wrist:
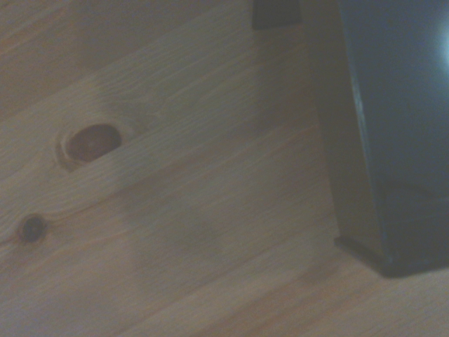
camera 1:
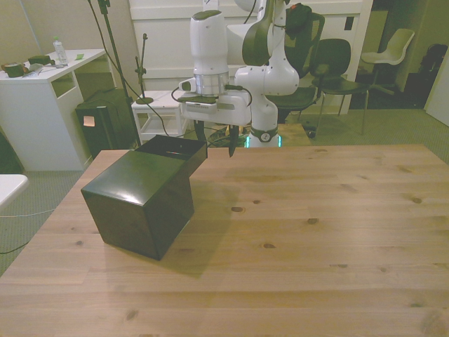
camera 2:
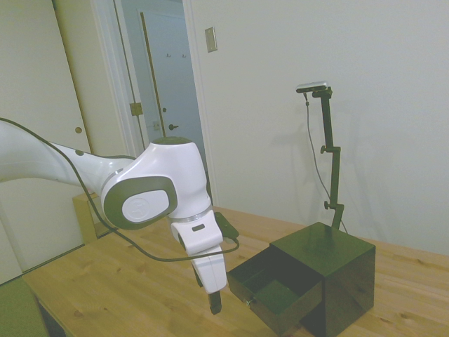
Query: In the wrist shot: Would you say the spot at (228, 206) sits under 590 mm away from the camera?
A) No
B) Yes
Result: B
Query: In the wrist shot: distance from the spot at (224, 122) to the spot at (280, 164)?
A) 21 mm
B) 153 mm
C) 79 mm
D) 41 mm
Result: D
